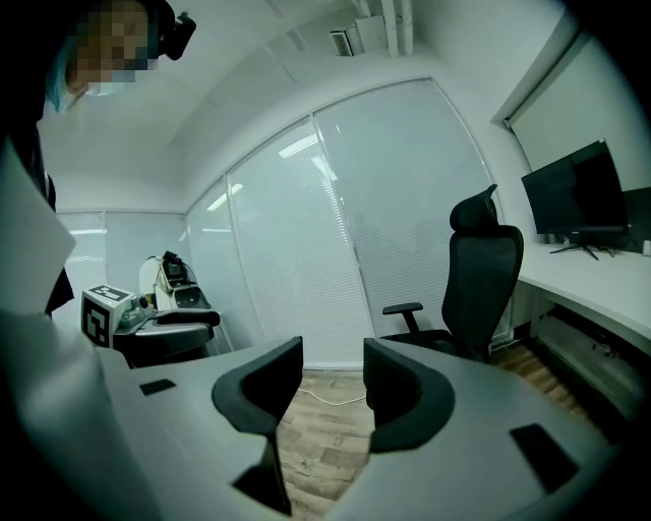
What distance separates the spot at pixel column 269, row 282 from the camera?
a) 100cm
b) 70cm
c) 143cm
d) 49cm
c
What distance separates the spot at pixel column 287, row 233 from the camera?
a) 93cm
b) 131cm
b
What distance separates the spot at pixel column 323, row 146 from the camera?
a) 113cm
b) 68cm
a
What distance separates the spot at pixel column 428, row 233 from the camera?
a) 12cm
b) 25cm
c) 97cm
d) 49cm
c
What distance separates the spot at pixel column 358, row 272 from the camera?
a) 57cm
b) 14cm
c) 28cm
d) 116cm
d
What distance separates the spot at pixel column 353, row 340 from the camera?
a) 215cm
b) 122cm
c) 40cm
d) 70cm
b
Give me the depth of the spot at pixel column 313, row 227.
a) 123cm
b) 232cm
a
